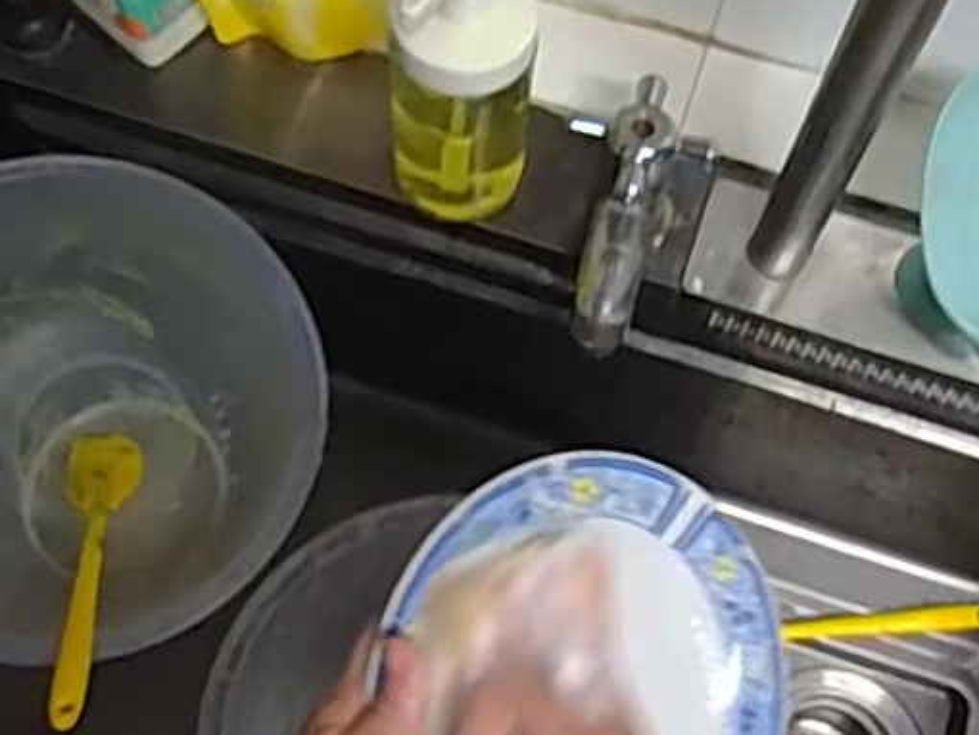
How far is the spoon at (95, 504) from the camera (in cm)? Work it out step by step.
Edge pixels: (91, 432), (69, 732)
Actual size across the line of sight ≈ 14.9 cm
Size in pixels = √((91 - 69)² + (732 - 432)²) = 301 px
Focal length ≈ 1170 px
Depth = focal length × actual size / size in pixels = 1170 × 14.9 / 301 = 57.9 cm
